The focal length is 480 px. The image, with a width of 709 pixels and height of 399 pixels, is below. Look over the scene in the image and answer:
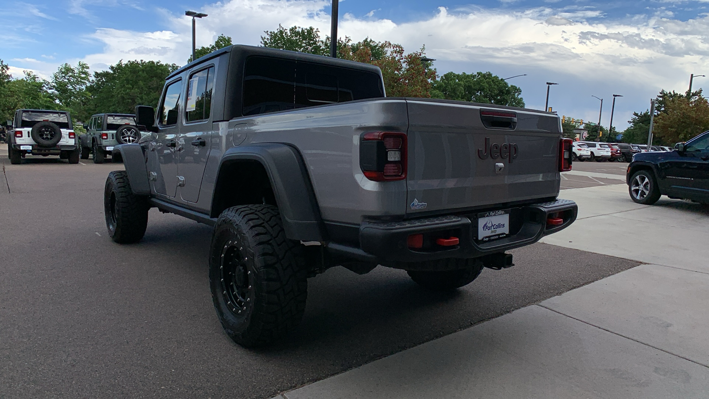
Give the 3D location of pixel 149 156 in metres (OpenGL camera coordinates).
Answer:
(-2.24, 0.47, -5.28)

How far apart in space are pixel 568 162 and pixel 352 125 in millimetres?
2005

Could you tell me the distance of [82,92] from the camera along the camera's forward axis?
65.5 m

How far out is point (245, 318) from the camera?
301cm

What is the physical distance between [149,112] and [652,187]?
967cm

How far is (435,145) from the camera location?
274 centimetres

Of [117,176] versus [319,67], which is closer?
[319,67]

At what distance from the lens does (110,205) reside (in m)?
6.00

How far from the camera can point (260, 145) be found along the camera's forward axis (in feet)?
10.5

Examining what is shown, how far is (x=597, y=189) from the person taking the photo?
13.5 meters

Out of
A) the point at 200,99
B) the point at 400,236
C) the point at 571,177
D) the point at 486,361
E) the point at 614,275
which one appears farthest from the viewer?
the point at 571,177

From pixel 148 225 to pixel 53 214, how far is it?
1857mm

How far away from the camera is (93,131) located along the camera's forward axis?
770 inches

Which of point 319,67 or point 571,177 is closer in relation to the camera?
point 319,67

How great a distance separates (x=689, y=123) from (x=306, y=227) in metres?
51.8

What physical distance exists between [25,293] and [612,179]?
18.8 m

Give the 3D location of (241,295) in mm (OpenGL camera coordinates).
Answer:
(-759, -644, -3246)

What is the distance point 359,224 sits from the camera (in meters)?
2.64

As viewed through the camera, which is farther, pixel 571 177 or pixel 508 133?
pixel 571 177

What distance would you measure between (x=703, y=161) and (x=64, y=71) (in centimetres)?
7450

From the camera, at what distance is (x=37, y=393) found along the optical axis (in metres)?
2.52

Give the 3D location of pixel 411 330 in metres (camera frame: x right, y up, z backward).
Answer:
(0.41, -0.94, -3.48)

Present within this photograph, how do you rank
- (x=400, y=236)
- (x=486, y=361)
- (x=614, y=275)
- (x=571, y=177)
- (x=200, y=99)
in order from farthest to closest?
(x=571, y=177) > (x=614, y=275) > (x=200, y=99) > (x=486, y=361) > (x=400, y=236)
